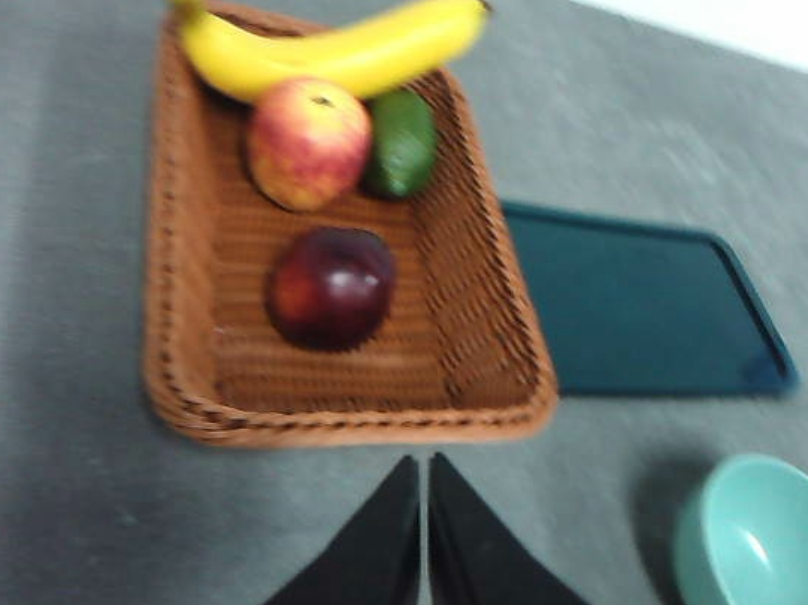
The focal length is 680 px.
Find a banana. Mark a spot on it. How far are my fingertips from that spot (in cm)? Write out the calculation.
Where the fingertips would meet: at (430, 474), depth ≈ 12.3 cm
Banana: at (372, 56), depth ≈ 41.5 cm
Forward = object depth - fingertip depth = 41.5 - 12.3 = 29.2 cm
Right of the fingertips ≈ -3.3 cm
Down from the fingertips ≈ -18.6 cm
Straight-line distance = sqrt(forward^2 + right^2 + down^2) = sqrt(29.2^2 + (-3.3)^2 + (-18.6)^2) = 34.8 cm
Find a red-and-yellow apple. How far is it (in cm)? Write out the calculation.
Location: (309, 130)
Edge pixels: (278, 201), (336, 85)
Span in pixels = sqrt((336 - 278)^2 + (201 - 85)^2) = 130 px
True span ≈ 7.4 cm
Depth = focal length * true span / span in pixels = 680 * 7.4 / 130 = 38.7 cm
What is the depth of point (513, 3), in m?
0.71
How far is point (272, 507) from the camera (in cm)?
32.0
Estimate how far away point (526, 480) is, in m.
0.39
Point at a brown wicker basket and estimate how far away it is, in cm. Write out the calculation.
Location: (454, 369)
Edge pixels: (148, 231), (508, 239)
Span in pixels = sqrt((508 - 148)^2 + (239 - 231)^2) = 360 px
True span ≈ 19.4 cm
Depth = focal length * true span / span in pixels = 680 * 19.4 / 360 = 36.6 cm
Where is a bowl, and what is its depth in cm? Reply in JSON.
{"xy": [780, 578], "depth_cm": 40.3}
